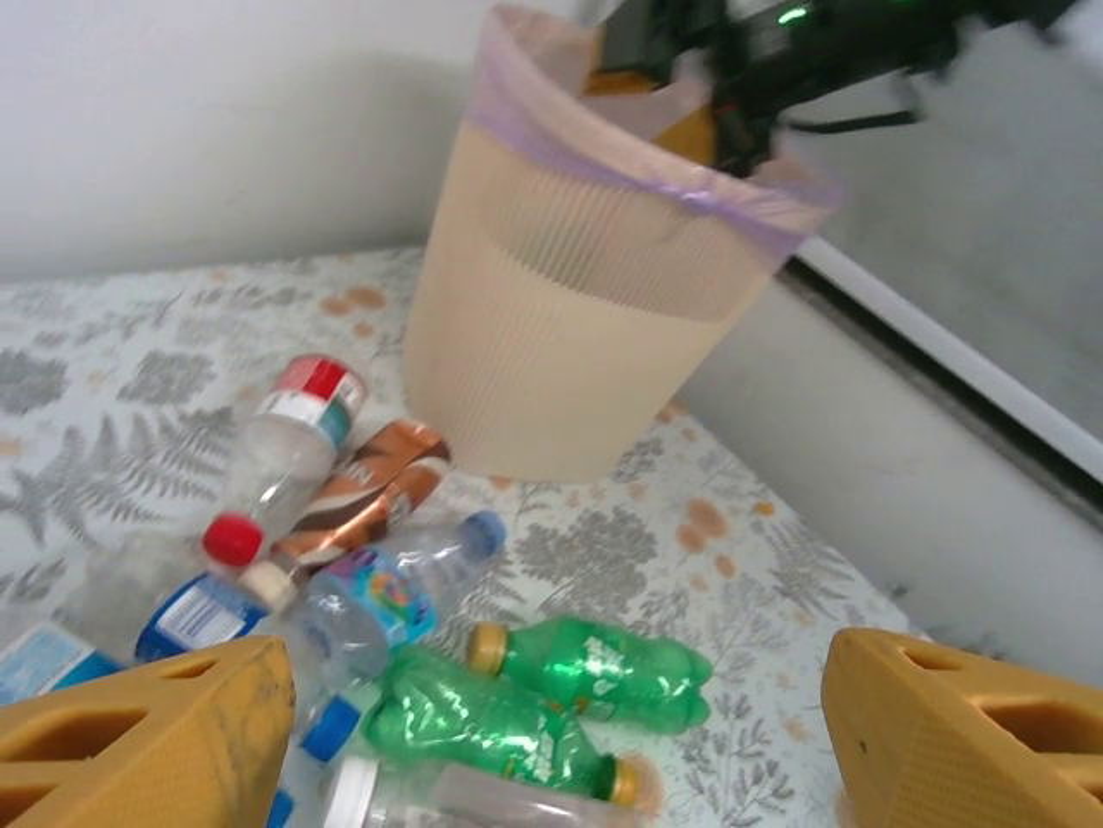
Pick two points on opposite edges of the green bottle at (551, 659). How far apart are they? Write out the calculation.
Actual span ≈ 15.5 cm
Edges: (469, 641), (701, 694)
Span in pixels = √((701 - 469)² + (694 - 641)²) = 238 px
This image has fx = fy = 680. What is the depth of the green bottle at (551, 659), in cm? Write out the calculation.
Distance = focal length × actual span / span in pixels = 680 × 15.5 / 238 = 44.3 cm
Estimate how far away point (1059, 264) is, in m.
0.622
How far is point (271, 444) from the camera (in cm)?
44.2
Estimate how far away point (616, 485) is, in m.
0.633
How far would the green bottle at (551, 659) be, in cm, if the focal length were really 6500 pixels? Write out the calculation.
Distance = focal length × actual span / span in pixels = 6500 × 15.5 / 238 = 423.3 cm
